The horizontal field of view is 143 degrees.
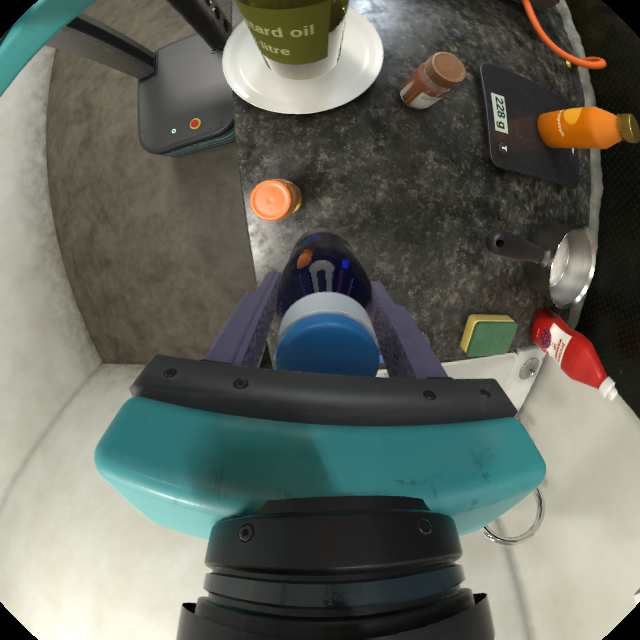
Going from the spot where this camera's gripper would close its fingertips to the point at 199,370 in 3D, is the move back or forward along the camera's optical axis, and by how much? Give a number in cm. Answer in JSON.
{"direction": "back", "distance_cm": 13.3}

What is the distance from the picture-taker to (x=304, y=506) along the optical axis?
3.9 cm

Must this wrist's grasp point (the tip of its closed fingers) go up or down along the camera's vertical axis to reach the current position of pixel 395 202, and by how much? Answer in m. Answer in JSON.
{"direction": "up", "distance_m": 0.127}

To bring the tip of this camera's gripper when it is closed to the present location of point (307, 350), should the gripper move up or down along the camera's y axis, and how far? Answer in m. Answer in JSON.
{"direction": "down", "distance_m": 0.038}

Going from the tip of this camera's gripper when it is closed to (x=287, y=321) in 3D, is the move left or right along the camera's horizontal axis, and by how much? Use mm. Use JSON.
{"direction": "left", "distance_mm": 19}

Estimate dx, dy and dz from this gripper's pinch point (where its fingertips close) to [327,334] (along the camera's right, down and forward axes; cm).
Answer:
(0.0, 3.1, -9.9)

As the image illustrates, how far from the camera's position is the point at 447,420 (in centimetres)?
6.6

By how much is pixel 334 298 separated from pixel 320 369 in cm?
3.5

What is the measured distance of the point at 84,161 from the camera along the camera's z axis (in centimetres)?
88.1

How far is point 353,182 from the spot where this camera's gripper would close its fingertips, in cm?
17.2

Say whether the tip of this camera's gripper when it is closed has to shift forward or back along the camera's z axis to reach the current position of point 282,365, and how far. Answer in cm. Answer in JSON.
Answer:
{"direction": "back", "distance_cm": 9.1}

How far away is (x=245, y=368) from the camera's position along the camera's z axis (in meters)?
0.078

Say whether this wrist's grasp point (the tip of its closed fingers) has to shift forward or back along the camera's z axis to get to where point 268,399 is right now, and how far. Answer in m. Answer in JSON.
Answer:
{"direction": "back", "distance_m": 0.139}

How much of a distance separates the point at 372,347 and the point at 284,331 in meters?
0.041

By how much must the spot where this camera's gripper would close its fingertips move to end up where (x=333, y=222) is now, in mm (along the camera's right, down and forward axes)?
(14, -100, 106)

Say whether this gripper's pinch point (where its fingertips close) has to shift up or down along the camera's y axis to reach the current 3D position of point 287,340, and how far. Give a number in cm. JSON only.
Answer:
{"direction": "down", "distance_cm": 3.3}

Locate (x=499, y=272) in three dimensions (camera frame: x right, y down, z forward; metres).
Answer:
(0.288, -0.076, 0.338)

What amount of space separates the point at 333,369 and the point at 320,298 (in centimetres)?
3.5

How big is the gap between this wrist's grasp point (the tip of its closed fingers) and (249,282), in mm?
1163

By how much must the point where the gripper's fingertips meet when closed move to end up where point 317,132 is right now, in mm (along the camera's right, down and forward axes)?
(-6, -205, 50)
